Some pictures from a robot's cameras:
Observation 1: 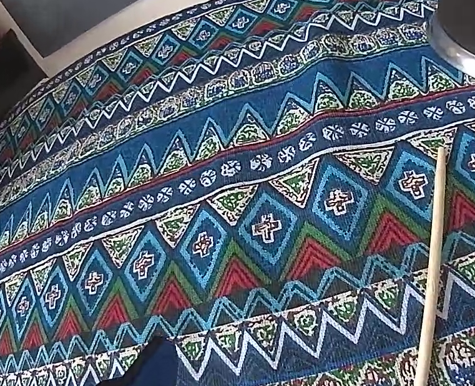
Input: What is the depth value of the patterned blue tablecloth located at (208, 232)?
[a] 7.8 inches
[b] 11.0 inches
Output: [a] 7.8 inches
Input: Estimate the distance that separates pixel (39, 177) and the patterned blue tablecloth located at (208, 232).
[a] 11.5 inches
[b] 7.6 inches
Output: [b] 7.6 inches
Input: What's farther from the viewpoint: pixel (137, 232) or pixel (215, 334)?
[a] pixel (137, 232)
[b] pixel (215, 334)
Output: [a] pixel (137, 232)
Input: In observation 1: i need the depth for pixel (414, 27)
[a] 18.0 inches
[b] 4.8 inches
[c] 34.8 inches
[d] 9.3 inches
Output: [d] 9.3 inches
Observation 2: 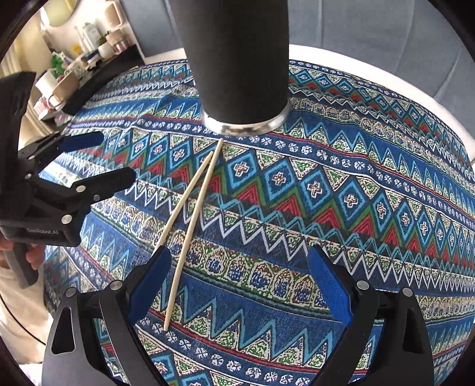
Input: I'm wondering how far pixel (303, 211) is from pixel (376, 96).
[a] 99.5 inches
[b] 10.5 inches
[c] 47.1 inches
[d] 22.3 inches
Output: [b] 10.5 inches
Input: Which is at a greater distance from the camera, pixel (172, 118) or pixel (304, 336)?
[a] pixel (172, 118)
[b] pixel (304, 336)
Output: [a] pixel (172, 118)
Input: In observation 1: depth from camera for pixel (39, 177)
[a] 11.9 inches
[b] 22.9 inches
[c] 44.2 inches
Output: [a] 11.9 inches
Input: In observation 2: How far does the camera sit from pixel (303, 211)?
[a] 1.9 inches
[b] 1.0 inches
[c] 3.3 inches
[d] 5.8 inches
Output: [d] 5.8 inches
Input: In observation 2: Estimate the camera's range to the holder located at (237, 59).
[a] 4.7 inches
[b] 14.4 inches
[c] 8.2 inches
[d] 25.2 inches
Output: [a] 4.7 inches
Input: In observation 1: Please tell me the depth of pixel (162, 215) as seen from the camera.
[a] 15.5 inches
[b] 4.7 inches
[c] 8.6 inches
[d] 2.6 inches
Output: [c] 8.6 inches
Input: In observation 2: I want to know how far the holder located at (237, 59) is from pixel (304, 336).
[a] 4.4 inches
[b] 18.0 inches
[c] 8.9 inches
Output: [c] 8.9 inches
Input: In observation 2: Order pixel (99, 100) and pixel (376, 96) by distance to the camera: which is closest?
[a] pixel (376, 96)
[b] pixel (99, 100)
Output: [a] pixel (376, 96)
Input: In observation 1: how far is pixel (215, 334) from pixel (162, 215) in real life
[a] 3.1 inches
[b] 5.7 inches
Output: [a] 3.1 inches
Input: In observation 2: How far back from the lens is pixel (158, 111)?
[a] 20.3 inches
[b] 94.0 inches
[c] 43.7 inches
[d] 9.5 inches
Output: [d] 9.5 inches
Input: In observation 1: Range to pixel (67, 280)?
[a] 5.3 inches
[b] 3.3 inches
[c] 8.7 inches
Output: [c] 8.7 inches
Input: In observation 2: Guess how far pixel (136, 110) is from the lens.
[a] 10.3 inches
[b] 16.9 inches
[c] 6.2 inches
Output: [a] 10.3 inches
